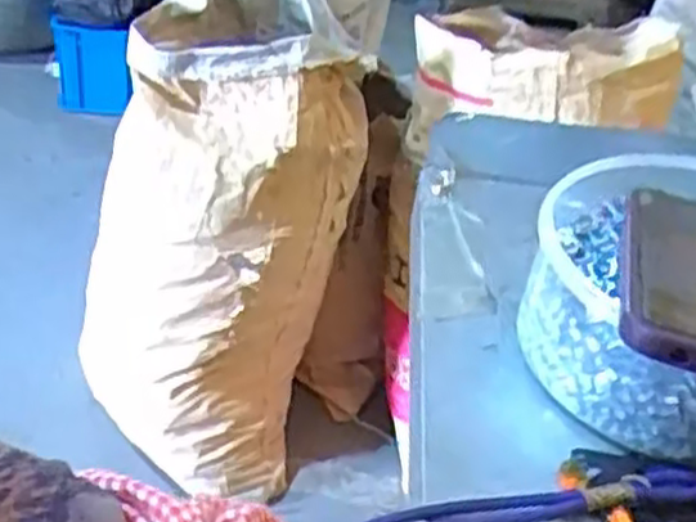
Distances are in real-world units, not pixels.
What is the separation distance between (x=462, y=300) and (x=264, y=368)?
0.83 m

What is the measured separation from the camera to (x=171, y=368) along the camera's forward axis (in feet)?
4.30

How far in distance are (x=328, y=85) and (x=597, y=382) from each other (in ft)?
2.95

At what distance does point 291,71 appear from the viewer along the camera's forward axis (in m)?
1.20

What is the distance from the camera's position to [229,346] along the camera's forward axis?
1.29m

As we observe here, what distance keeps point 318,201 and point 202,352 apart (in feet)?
0.83

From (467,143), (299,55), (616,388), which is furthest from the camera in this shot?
(299,55)

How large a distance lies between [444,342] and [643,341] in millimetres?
132

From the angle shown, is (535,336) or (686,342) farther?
(535,336)

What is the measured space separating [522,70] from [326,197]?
280mm

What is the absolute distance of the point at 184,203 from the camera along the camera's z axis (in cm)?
122.2

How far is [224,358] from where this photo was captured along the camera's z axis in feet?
4.25

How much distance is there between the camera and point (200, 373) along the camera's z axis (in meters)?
1.30

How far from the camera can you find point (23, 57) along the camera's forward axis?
234.4 centimetres

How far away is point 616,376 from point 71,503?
25.7 cm

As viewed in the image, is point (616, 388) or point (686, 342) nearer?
point (686, 342)

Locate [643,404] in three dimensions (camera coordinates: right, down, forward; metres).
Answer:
(0.122, 0.060, 0.431)

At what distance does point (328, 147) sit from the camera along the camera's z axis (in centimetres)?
121.5

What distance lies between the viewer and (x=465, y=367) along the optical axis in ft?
1.59

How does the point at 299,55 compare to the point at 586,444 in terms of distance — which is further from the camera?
the point at 299,55

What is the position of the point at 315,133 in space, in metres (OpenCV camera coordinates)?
(-0.041, -0.155, 1.199)

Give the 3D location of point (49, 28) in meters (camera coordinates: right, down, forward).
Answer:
(-0.693, -0.543, 2.226)

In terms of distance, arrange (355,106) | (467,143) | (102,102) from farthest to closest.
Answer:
(102,102)
(355,106)
(467,143)
